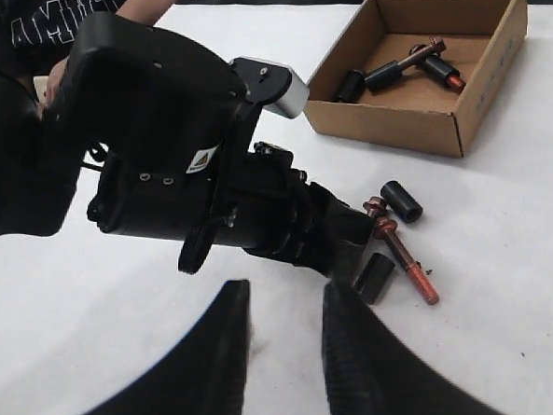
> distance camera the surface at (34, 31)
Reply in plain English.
From where the picture was taken, the surface at (34, 31) is about 927 millimeters away.
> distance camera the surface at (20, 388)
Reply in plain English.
From where the picture was taken, the surface at (20, 388) is about 438 millimeters away.
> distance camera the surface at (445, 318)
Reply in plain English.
From where the picture was taken, the surface at (445, 318) is about 309 millimeters away.
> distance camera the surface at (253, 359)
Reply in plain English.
From where the picture was taken, the surface at (253, 359) is about 353 millimeters away.
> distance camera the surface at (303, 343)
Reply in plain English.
From where the picture was taken, the surface at (303, 343) is about 342 millimeters away.
